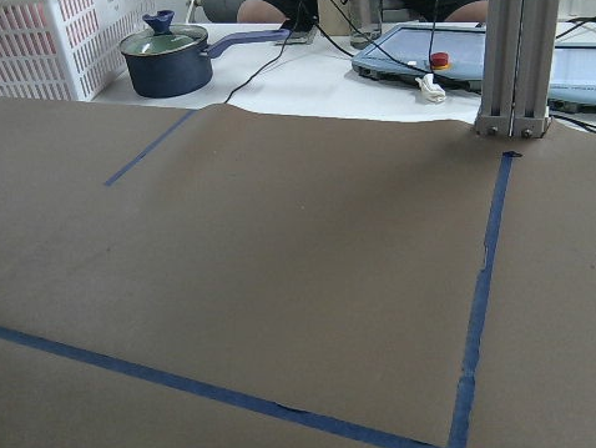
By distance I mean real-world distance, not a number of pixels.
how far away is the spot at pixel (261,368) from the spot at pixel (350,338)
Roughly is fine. 7 cm
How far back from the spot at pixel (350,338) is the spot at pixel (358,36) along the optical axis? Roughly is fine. 77 cm
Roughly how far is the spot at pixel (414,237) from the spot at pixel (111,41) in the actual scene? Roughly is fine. 89 cm
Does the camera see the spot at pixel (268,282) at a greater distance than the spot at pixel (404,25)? Nope
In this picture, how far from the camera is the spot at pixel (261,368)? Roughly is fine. 39 cm
